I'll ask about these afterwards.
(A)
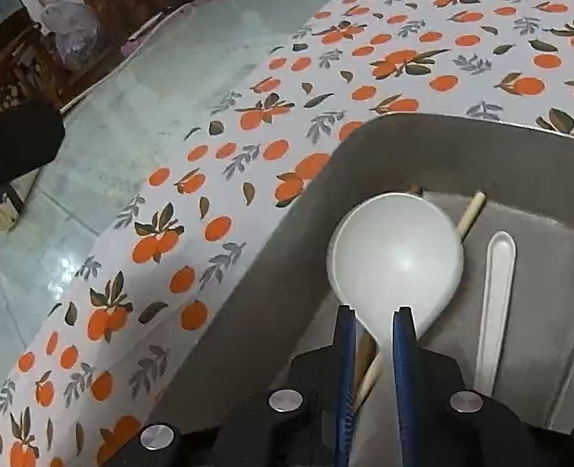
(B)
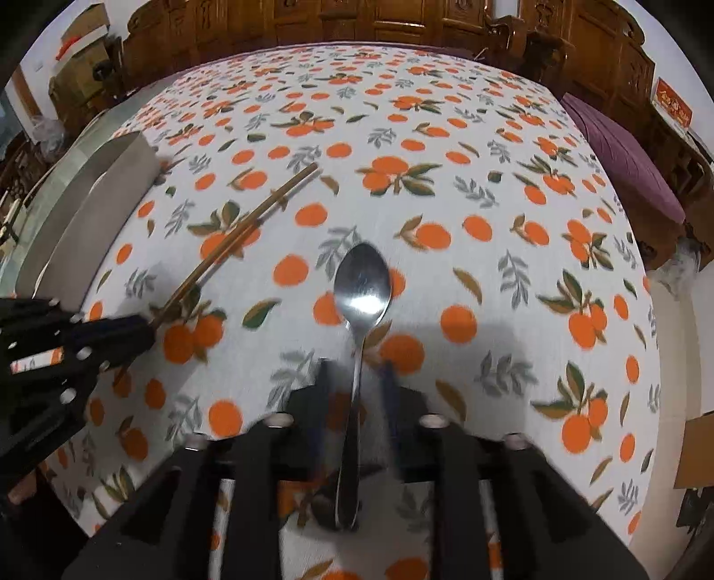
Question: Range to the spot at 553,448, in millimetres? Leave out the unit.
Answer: 106

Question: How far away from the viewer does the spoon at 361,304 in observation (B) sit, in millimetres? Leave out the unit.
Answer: 137

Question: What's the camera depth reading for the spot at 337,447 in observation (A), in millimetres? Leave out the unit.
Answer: 70

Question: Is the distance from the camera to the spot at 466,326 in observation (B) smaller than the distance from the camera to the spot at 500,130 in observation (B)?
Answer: Yes

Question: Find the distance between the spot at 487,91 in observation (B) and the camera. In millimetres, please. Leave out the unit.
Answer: 269

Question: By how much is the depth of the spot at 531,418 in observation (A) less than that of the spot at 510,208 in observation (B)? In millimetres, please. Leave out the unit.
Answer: 46

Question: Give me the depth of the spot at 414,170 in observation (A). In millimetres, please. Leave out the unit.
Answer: 201

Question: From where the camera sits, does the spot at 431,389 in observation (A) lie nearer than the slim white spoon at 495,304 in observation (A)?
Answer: Yes

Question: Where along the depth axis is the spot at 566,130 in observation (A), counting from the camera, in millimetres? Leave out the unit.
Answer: 198

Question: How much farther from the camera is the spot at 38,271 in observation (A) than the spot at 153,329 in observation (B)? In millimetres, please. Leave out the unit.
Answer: 265

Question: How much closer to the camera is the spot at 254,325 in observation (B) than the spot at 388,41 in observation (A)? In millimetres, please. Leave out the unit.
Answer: 204

